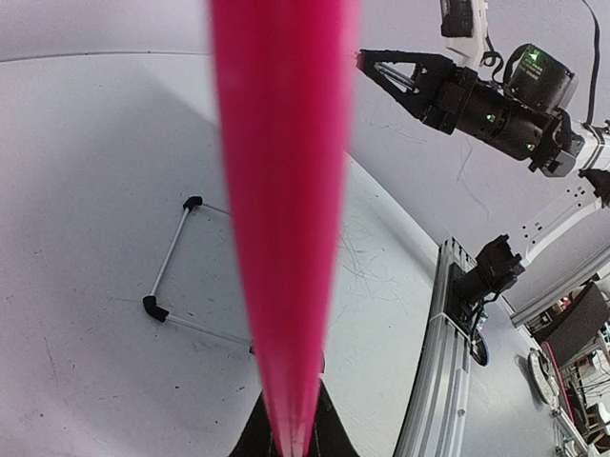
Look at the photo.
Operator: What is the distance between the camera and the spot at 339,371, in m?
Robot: approximately 0.319 metres
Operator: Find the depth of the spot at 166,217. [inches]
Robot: approximately 12.7 inches
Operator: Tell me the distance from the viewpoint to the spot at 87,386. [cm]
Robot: approximately 17.6 centimetres
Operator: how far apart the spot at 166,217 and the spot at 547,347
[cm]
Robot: approximately 114.8 centimetres
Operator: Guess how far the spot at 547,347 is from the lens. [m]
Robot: approximately 0.790 metres
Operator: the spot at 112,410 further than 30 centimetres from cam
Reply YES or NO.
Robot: NO
